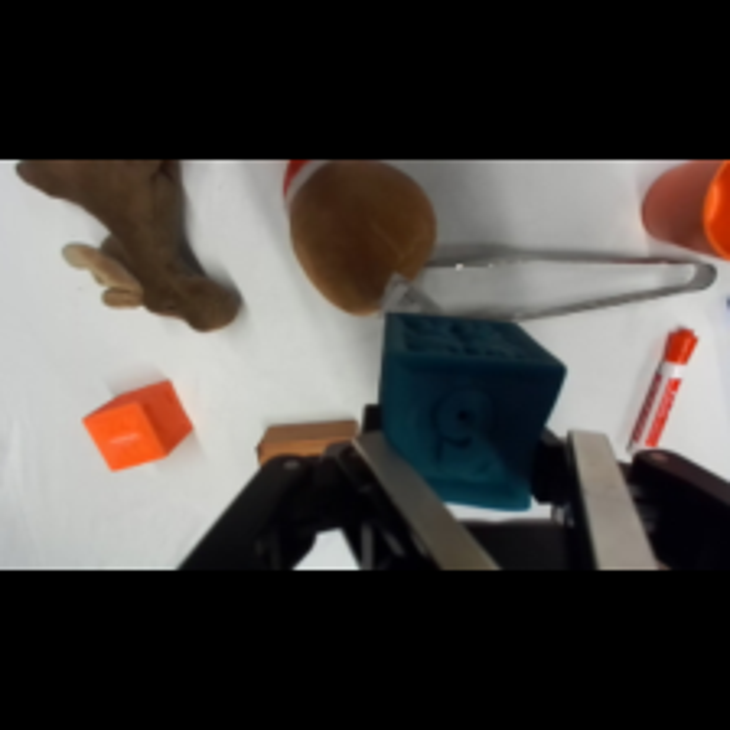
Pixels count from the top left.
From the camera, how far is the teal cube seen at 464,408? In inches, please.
4.9

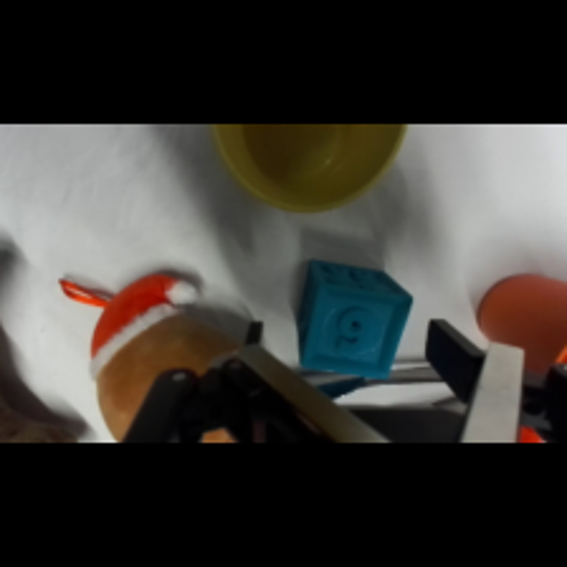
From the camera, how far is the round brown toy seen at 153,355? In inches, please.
6.7

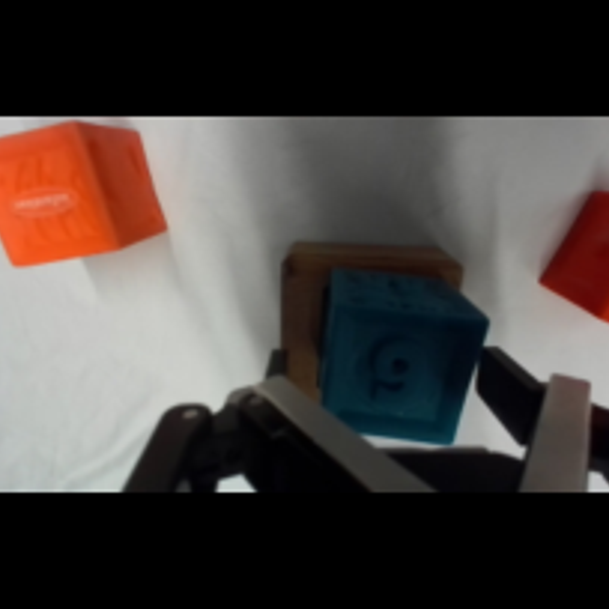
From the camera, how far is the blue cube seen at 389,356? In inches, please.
5.1

